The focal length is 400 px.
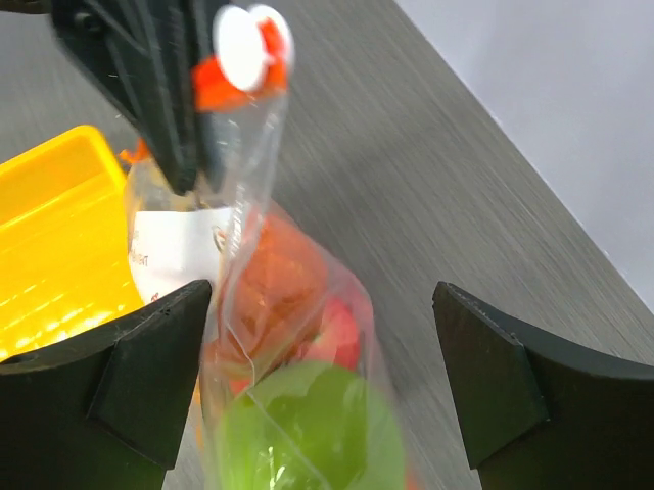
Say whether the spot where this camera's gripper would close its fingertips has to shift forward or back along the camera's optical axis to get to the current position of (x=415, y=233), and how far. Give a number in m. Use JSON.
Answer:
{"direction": "forward", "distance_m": 0.273}

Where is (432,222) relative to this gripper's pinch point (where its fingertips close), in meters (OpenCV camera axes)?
(0.114, -0.042, 0.277)

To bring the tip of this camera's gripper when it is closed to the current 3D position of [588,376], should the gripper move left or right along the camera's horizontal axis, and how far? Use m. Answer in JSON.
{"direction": "right", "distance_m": 0.044}

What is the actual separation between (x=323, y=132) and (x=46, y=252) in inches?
12.86

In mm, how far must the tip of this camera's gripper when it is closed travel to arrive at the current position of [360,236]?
276

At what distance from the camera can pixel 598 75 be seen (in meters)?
0.332

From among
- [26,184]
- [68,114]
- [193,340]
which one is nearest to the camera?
[193,340]

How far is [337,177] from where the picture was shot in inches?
17.49

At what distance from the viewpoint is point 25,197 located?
41.5 cm

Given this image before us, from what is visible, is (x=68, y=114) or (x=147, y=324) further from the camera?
(x=68, y=114)

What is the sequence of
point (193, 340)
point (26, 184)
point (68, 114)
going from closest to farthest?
point (193, 340) < point (26, 184) < point (68, 114)

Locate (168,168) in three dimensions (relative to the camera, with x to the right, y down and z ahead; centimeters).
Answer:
(-4.7, -2.2, 11.6)

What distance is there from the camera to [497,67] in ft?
1.409

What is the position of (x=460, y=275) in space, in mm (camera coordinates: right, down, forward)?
(134, 31, 408)

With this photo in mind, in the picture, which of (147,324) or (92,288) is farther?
(92,288)

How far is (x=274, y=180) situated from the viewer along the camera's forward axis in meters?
0.444

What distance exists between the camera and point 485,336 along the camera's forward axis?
10.1cm

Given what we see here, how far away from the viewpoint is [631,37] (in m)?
0.297

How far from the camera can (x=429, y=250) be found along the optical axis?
41.6 cm

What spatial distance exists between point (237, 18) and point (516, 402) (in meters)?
0.117

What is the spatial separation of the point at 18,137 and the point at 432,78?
0.497 m

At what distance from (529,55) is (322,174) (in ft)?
0.774

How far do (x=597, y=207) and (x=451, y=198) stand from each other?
142mm

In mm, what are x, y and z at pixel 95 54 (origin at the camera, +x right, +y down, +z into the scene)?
(-76, -62, 129)

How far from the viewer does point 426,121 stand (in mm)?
466

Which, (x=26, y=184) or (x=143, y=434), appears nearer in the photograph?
(x=143, y=434)

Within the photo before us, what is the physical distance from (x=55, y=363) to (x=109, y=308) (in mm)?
374
